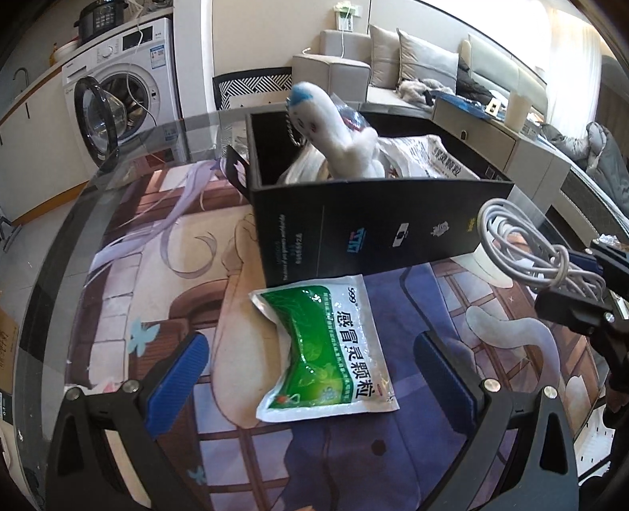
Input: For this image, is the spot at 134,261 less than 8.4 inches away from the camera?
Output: yes
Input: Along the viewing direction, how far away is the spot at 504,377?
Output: That's 4.3 inches.
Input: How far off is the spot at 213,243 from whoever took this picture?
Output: Depth: 6.8 inches.
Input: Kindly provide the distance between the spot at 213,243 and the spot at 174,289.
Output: It's about 1.8 inches.
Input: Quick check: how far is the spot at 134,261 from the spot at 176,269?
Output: My estimate is 1.7 inches.
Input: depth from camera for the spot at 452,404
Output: The camera is 2.7 inches from the spot at 452,404.
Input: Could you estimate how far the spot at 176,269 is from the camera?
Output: Roughly 6.1 inches.
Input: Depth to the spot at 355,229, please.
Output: Maybe 5.0 inches.
